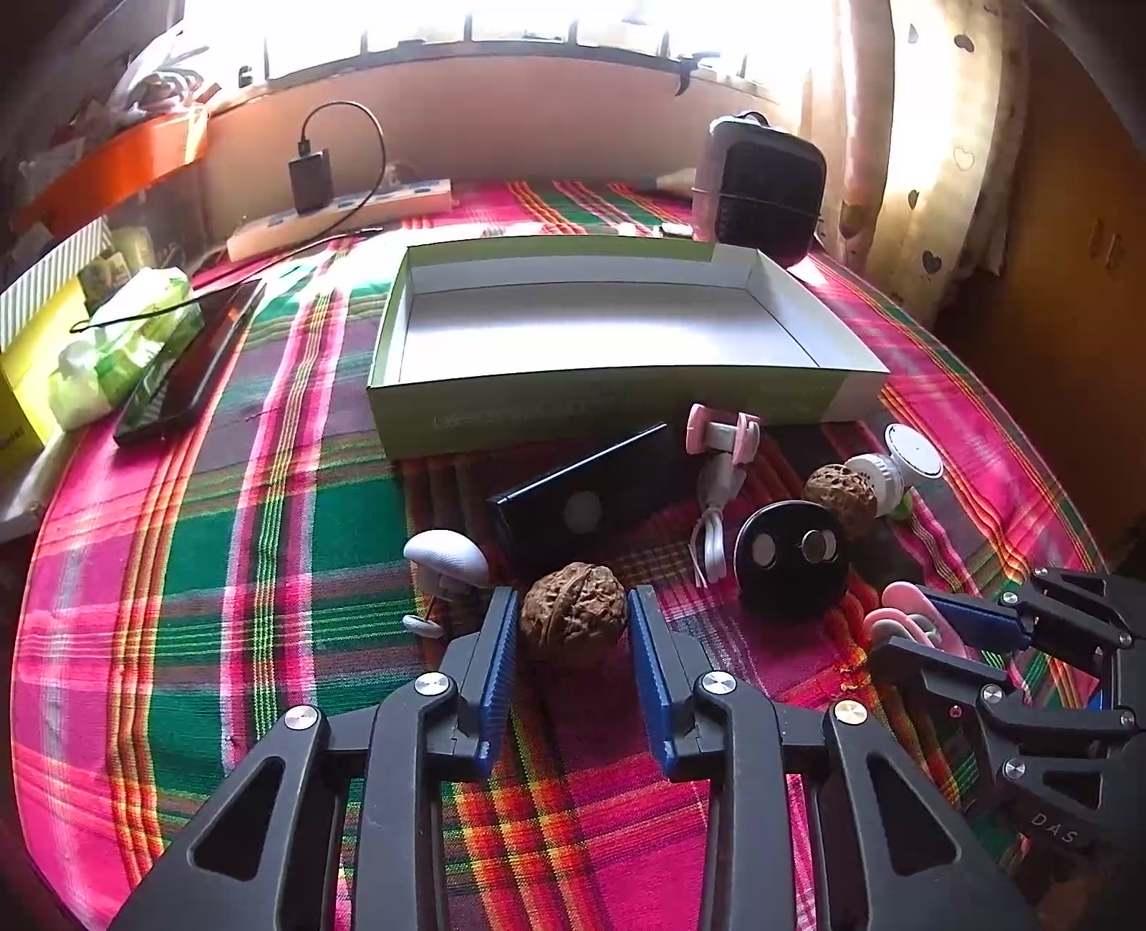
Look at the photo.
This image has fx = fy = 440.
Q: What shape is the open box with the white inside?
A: It is rectangular and shallow.
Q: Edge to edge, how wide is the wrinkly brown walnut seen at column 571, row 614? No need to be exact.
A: 3 cm
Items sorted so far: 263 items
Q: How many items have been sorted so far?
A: 263 items
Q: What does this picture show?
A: Black grippers with blue pads reach over a bright plaid cloth holding an open box and assorted small items, with a sunlit window behind.
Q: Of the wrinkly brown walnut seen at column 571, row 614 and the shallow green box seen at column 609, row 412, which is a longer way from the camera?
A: the shallow green box
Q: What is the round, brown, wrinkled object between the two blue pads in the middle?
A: A walnut.
